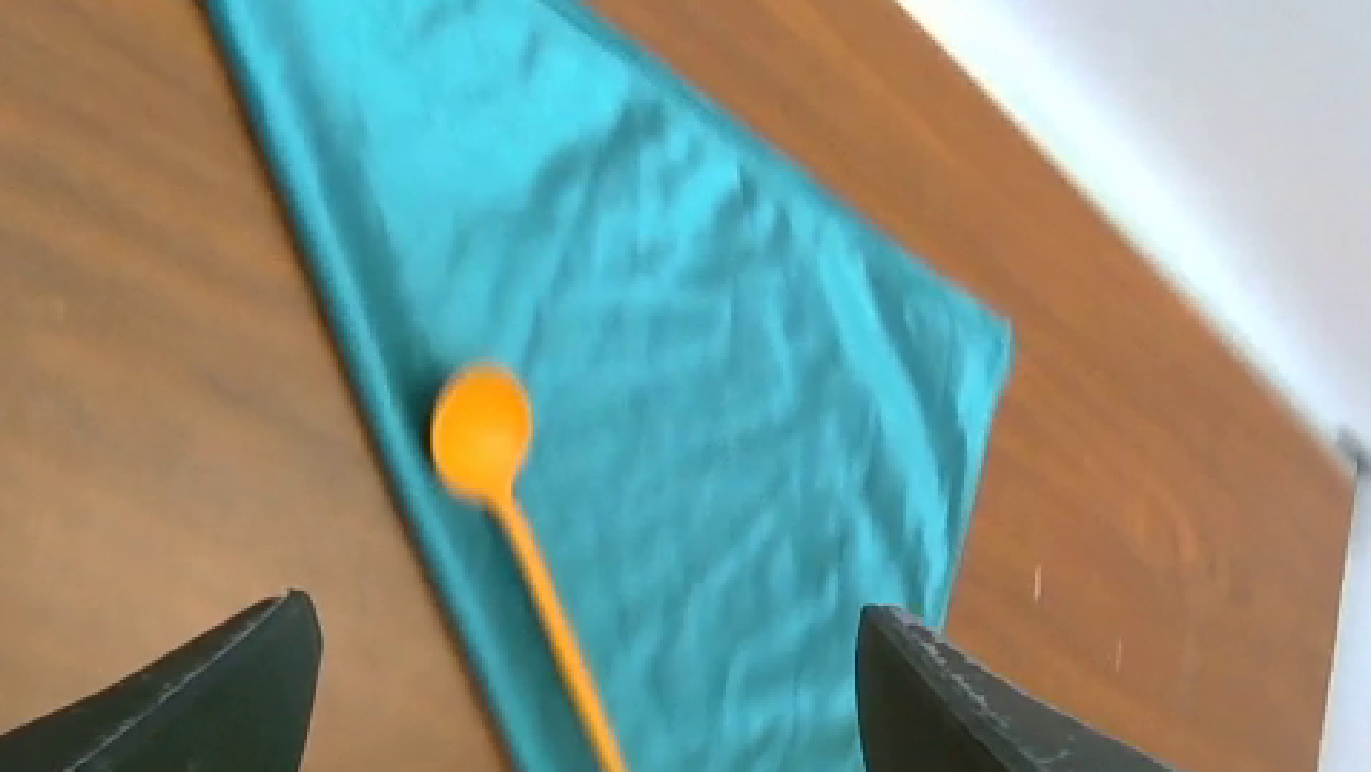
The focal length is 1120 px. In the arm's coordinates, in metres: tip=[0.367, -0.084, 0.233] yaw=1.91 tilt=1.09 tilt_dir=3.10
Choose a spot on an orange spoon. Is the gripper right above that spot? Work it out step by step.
Orange spoon: at (483, 411)
Spot straight below the gripper: (161, 605)
Error right in the image ~ 0.095 m
Error up in the image ~ 0.064 m
Image right, in the arm's axes = (cos(yaw), sin(yaw)) = (cos(1.91), sin(1.91)) = (-0.333, 0.943)
Image up, in the arm's axes = (-sin(yaw), cos(yaw)) = (-0.943, -0.333)
Move = error right * image right + error up * image up = 0.095 * (-0.333, 0.943) + 0.064 * (-0.943, -0.333) = (-0.092, 0.068) m
New position = tip + move = (0.367, -0.084) + (-0.092, 0.068) = (0.275, -0.016) m
Length of the move = sqrt((-0.092)**2 + 0.068**2) = 0.114 m
Lined up (within 0.02 m)? 0.114 >= 0.02, so no
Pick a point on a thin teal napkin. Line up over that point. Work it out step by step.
Thin teal napkin: at (761, 386)
Spot straight below the gripper: (161, 605)
Error right in the image ~ 0.233 m
Error up in the image ~ 0.090 m
Image right, in the arm's axes = (cos(yaw), sin(yaw)) = (cos(1.91), sin(1.91)) = (-0.333, 0.943)
Image up, in the arm's axes = (-sin(yaw), cos(yaw)) = (-0.943, -0.333)
Move = error right * image right + error up * image up = 0.233 * (-0.333, 0.943) + 0.090 * (-0.943, -0.333) = (-0.162, 0.190) m
New position = tip + move = (0.367, -0.084) + (-0.162, 0.190) = (0.205, 0.106) m
Length of the move = sqrt((-0.162)**2 + 0.190**2) = 0.250 m
Lined up to begin with (within 0.02 m)? 0.250 >= 0.02, so no
